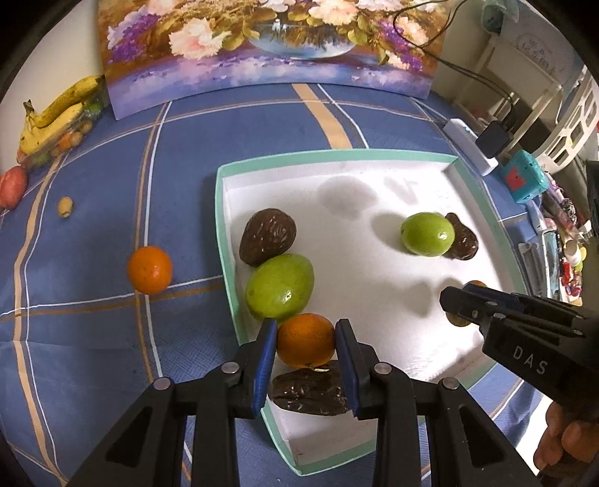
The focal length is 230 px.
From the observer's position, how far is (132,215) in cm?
16.8

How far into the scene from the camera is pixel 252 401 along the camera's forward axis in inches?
2.51

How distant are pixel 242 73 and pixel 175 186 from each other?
8.71 inches

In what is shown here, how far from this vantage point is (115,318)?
13.7 cm

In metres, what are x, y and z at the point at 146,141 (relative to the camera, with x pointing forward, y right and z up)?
(0.200, -0.189, 0.148)

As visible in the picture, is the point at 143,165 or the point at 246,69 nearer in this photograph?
the point at 143,165

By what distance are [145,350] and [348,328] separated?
5.79 inches

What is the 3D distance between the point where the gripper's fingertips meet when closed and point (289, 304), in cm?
1.4

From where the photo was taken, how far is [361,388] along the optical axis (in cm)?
6.7

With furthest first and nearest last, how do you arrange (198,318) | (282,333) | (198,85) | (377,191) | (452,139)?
(452,139) → (198,85) → (377,191) → (198,318) → (282,333)

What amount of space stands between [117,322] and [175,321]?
0.184 feet

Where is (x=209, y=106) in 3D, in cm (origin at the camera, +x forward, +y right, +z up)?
(23.6, -12.6, 21.0)

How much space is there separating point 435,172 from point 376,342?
0.757 ft

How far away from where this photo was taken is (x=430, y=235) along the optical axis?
0.545ft

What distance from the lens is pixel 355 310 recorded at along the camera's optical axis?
168 mm

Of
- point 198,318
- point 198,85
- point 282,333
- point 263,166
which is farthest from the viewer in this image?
point 198,85

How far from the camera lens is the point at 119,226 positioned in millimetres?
163

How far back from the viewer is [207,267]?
165 mm

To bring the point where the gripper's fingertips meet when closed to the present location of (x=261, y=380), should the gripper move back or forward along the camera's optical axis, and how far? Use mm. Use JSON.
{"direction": "back", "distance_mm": 57}

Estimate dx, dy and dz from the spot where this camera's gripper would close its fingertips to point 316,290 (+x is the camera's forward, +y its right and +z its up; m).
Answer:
(0.038, 0.010, 0.015)

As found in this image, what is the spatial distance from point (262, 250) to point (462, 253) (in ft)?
0.595

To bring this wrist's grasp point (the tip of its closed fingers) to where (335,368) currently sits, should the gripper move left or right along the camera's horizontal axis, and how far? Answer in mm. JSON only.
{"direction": "right", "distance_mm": 19}

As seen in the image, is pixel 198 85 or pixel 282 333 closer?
pixel 282 333

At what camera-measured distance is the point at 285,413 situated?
134 mm

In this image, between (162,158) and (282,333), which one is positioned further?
(162,158)

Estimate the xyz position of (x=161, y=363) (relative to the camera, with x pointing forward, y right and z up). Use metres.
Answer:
(0.133, -0.103, -0.073)

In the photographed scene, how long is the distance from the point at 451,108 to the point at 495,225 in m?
0.406
